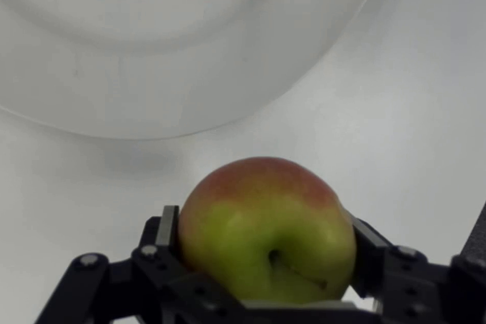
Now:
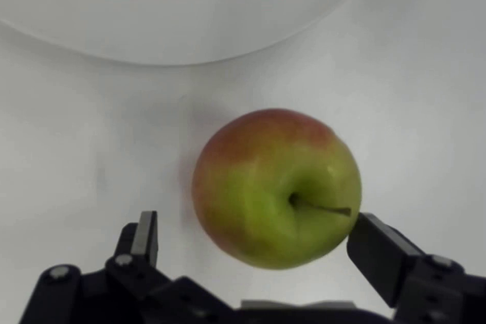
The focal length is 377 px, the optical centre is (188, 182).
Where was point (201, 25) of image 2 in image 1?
[193, 37]
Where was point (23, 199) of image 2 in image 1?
[44, 204]
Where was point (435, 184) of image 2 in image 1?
[412, 165]
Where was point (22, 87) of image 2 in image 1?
[35, 105]
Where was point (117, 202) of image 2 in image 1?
[127, 201]
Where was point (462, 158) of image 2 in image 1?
[435, 140]
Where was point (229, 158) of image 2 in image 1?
moved
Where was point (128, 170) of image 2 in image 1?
[135, 172]
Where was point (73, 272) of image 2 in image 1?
on the gripper
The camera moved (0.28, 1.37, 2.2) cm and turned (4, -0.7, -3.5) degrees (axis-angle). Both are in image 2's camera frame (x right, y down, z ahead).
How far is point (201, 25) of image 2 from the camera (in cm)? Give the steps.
Match in image 1: (193, 37)
Lens distortion: small
Corrected for the turn = (193, 37) rotated by (-4, 0.7, 3.5) degrees = (205, 67)
Disparity in y = 67 − 25 = 42 px
Pixels from centre = 67 − 182 = -115 px
Depth = (focal length × move down − pixels from centre × move ahead) / disparity = (377 × 1.37 − (-115) × 2.2) / 42 = (516.49 − (-253)) / 42 = 769.49 / 42 = 18.3 cm
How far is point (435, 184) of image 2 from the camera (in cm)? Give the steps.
Match in image 1: (412, 165)
Lens distortion: small
Corrected for the turn = (412, 165) rotated by (-4, 0.7, 3.5) degrees = (418, 205)
Disparity in y = 205 − 184 = 21 px
Pixels from centre = 205 − 182 = 23 px
Depth = (focal length × move down − pixels from centre × move ahead) / disparity = (377 × 1.37 − 23 × 2.2) / 21 = (516.49 − 50.6) / 21 = 465.89 / 21 = 22.2 cm
